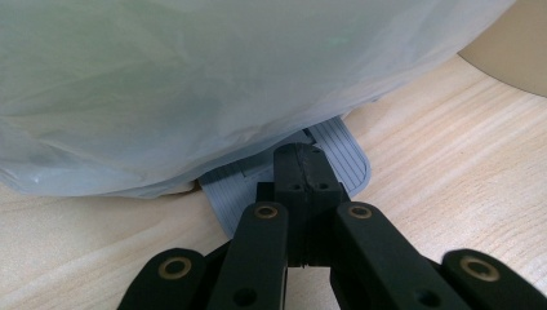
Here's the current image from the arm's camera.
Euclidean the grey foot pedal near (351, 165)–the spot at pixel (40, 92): 109 mm
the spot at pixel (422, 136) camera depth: 146 mm
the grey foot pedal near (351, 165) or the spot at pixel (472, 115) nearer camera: the grey foot pedal near (351, 165)
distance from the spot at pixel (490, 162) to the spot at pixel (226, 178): 130 mm
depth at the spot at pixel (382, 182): 132 mm
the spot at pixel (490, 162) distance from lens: 139 mm
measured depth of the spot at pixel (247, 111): 69 mm
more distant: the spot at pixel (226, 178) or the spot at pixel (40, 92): the spot at pixel (226, 178)
